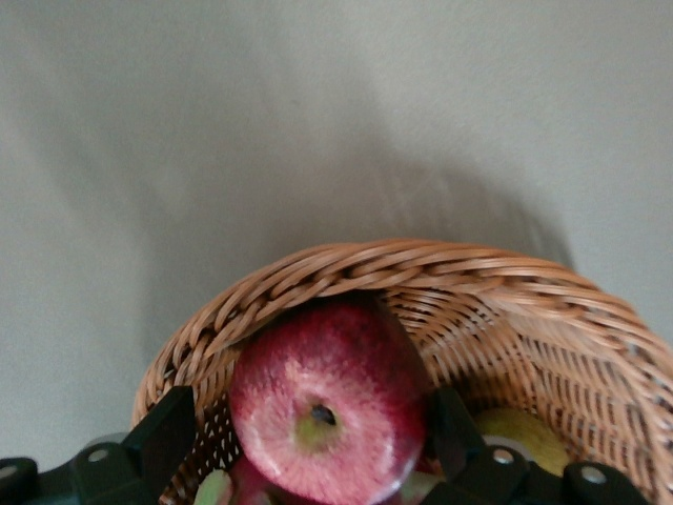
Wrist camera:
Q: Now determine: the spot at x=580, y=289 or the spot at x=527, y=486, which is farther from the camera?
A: The spot at x=580, y=289
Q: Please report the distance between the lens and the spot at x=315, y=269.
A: 5.2 in
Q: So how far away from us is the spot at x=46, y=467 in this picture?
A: 10.4 in
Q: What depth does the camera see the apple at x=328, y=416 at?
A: 5.4 in
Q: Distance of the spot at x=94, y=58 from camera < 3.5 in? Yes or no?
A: No
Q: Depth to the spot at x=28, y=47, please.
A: 6.7 in
